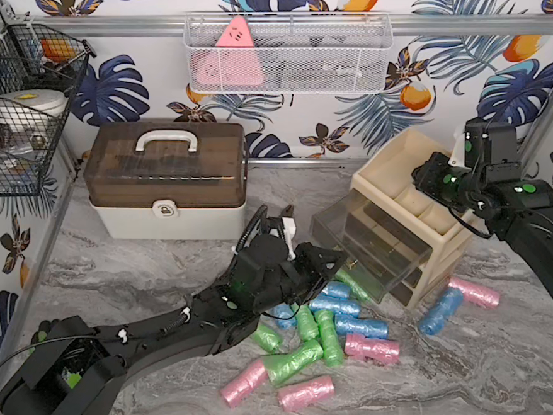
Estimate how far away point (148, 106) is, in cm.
115.3
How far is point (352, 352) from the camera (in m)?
0.893
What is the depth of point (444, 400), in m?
0.863
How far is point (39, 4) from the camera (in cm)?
93.9
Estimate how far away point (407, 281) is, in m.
0.917
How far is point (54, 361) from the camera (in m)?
0.464
